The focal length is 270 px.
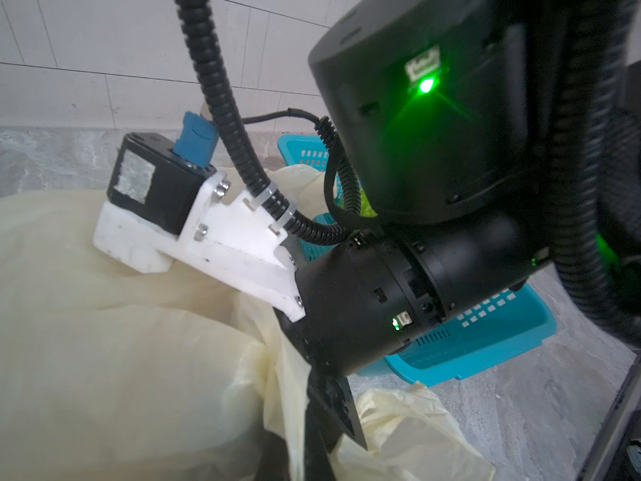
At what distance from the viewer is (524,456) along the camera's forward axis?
0.34 meters

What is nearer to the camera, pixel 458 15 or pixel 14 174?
pixel 458 15

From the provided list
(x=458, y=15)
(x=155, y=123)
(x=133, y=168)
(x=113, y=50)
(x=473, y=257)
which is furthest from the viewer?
(x=155, y=123)

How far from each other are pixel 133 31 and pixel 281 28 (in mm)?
257

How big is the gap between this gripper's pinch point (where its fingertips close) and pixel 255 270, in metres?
0.05

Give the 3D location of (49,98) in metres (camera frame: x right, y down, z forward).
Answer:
(-0.436, -0.214, 0.394)

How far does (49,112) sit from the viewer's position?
40.2 centimetres

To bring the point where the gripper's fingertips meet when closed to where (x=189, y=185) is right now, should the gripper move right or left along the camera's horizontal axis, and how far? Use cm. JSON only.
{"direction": "left", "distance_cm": 3.6}

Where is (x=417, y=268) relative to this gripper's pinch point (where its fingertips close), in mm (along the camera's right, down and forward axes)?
(49, -44, 21)

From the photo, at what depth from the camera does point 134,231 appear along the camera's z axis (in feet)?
0.31

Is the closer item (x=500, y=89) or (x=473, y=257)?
(x=500, y=89)

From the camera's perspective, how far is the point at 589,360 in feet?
1.65

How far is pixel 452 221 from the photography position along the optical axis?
0.366 ft

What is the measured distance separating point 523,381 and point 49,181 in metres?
0.72

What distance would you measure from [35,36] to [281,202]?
0.54m

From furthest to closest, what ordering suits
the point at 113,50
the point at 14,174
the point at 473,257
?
the point at 113,50 → the point at 14,174 → the point at 473,257

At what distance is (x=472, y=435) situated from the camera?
13.14 inches

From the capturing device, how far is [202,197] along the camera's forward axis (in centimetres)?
9.3

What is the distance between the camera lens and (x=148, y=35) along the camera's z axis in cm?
42.1

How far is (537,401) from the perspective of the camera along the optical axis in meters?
0.40

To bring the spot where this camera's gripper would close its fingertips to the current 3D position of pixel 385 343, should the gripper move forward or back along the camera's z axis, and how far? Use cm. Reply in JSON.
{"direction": "forward", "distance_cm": 2.4}

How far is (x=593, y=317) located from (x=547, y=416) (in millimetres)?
412

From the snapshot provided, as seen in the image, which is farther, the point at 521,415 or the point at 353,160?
the point at 521,415

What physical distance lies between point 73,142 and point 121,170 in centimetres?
46.6

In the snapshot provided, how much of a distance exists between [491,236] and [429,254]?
0.02 metres

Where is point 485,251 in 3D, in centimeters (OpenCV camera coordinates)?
(6.2, 0.4, 11.0)

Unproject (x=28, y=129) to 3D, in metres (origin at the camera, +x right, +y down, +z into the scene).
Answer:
(-0.467, -0.168, 0.386)
